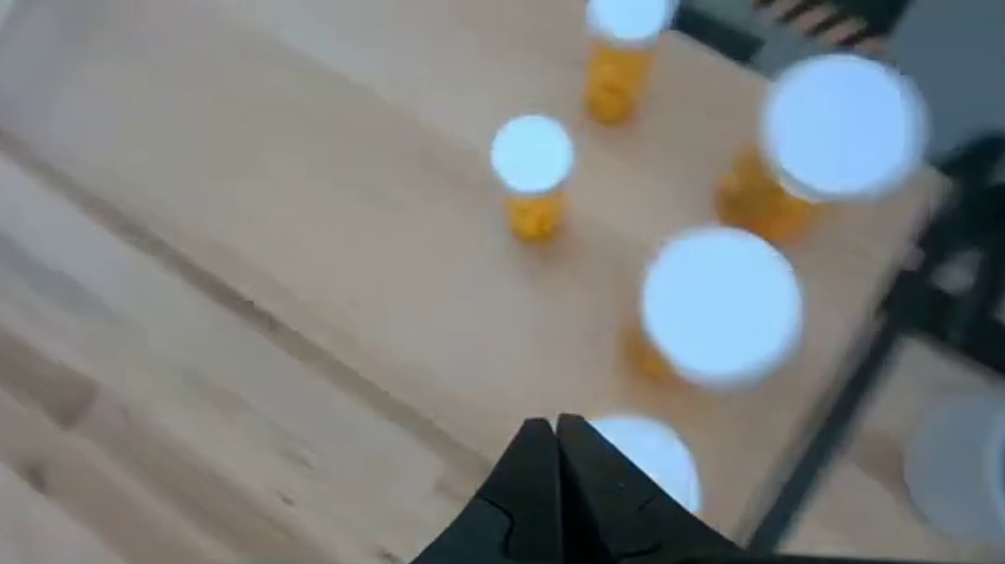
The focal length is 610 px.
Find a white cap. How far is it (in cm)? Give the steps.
Position in the image: (724, 313)
Edge pixels: (671, 240), (773, 368)
Size in the image = sqrt((773 - 671)^2 + (368 - 240)^2) = 164 px
True size ≈ 4.7 cm
Depth = focal length * true size / size in the image = 610 * 4.7 / 164 = 17.5 cm
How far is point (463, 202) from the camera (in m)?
0.26
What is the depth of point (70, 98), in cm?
28.3
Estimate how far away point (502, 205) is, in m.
0.26
